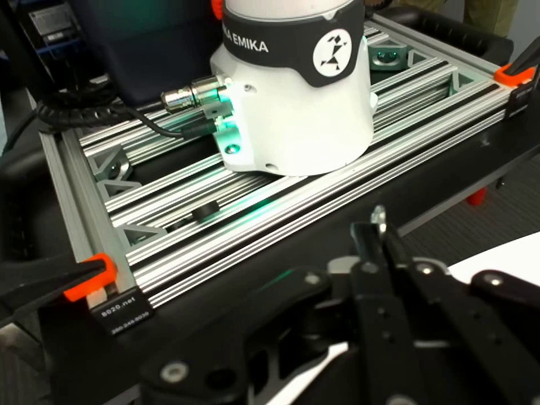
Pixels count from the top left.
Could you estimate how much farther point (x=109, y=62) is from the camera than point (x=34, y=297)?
Roughly 154 mm.
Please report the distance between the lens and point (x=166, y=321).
Roughly 348 mm.
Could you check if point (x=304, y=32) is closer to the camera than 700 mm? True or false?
True.
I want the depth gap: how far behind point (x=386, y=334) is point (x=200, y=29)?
Roughly 394 mm.
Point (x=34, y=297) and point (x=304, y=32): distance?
Roughly 280 mm.
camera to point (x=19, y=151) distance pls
Roughly 495 mm.
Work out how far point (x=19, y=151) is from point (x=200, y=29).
Roughly 251 mm.
